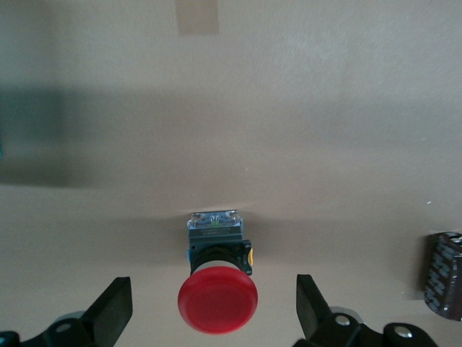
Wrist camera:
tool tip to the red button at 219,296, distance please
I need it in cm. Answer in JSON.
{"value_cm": 3.6}
